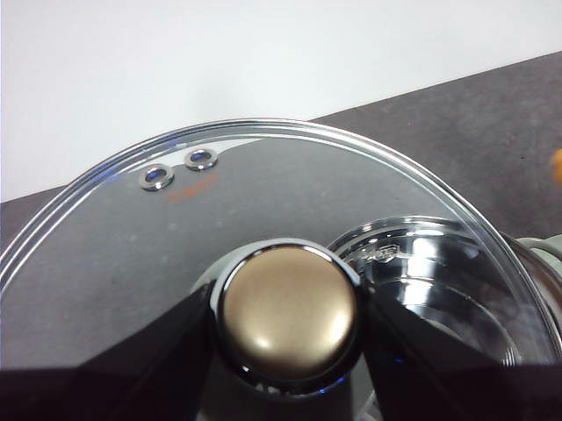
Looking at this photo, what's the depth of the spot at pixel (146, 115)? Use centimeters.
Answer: 76.1
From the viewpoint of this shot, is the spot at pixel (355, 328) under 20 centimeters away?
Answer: Yes
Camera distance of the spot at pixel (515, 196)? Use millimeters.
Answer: 627
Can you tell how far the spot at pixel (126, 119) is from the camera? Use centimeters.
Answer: 75.6
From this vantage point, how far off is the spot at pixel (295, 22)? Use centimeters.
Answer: 72.2
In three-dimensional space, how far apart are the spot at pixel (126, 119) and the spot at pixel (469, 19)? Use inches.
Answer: 27.5
